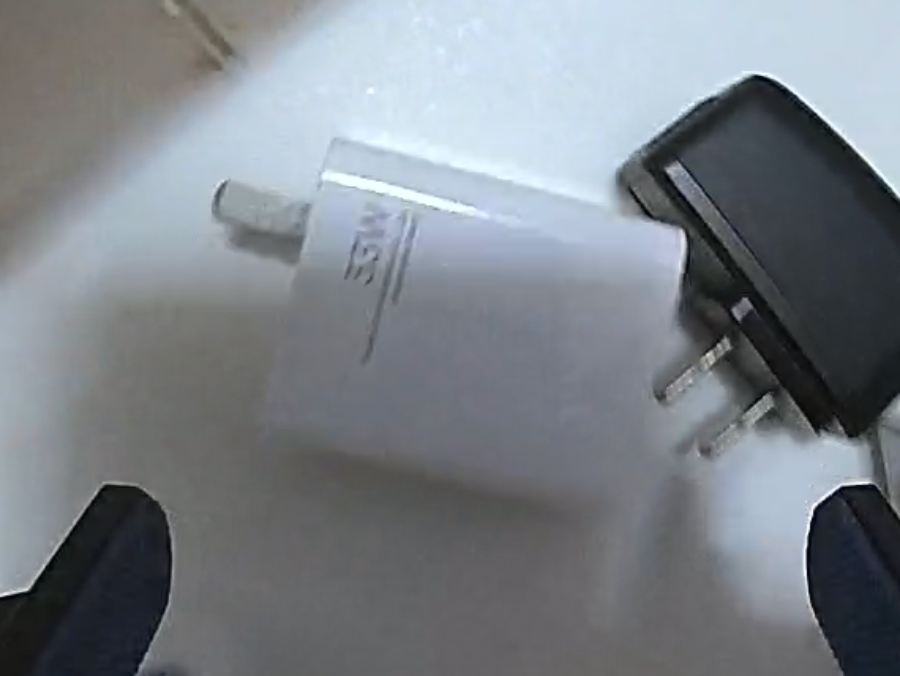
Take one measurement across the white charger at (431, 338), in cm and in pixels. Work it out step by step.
Physical size ≈ 4.3 cm
Opposite edges: (400, 465), (473, 172)
Apparent size = sqrt((473 - 400)^2 + (465 - 172)^2) = 302 px
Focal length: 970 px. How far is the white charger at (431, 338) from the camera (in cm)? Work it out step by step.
Distance from the camera = focal length * physical size / apparent size = 970 * 4.3 / 302 = 13.8 cm
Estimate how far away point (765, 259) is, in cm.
14.4
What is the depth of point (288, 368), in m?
0.135
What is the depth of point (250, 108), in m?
0.160
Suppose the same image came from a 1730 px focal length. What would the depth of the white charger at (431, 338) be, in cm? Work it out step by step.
Distance from the camera = focal length * physical size / apparent size = 1730 * 4.3 / 302 = 24.6 cm
